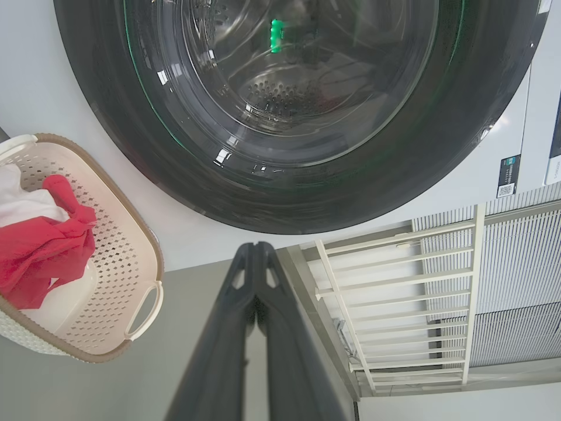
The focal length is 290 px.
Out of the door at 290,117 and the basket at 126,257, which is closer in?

The door

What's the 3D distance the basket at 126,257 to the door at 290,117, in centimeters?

About 39.1 centimeters

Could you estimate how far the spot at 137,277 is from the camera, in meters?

About 0.524 meters

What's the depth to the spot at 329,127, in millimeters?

About 429 millimeters

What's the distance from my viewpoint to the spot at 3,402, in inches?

About 13.1 inches

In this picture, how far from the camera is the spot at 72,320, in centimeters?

About 45.4 centimeters

